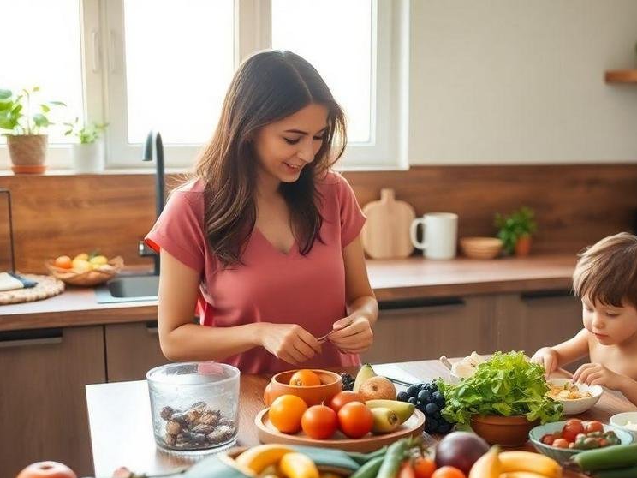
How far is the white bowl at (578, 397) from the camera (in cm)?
200.0
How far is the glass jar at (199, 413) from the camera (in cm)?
174.1
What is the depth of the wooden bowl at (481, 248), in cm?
386.3
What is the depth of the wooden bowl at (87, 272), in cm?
313.7
